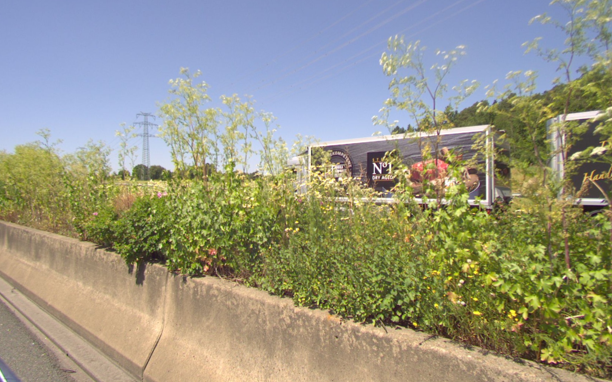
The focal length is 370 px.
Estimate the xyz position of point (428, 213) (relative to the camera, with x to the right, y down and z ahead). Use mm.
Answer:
(960, 168, 2984)

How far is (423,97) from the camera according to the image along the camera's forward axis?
2364mm

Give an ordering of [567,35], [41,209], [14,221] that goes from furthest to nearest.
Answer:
[14,221]
[41,209]
[567,35]

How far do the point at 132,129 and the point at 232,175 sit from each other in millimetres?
1228

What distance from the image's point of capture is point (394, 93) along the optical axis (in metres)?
2.66

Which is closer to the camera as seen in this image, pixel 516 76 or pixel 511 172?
pixel 516 76

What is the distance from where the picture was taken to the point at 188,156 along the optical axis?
337 cm

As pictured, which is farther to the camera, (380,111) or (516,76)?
(380,111)

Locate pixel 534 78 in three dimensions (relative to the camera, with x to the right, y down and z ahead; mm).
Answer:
(993, -478, 1657)

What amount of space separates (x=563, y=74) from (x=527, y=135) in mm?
312

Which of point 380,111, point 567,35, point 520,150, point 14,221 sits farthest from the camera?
point 14,221

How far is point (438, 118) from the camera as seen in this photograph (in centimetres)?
244

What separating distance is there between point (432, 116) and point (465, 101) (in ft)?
0.81

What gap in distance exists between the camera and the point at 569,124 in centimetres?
194

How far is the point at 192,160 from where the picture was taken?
3809 mm

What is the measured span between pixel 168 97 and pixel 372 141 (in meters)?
12.8

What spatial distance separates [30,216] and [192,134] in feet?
17.4

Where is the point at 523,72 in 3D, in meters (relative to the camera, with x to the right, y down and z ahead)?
(1.02, -0.54, 1.78)

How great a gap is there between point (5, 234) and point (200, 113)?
6008mm

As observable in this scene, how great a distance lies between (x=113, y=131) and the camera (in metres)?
3.78

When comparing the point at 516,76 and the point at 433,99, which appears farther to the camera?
the point at 433,99

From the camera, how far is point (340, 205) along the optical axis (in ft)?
8.72

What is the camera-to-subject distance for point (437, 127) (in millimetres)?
2422
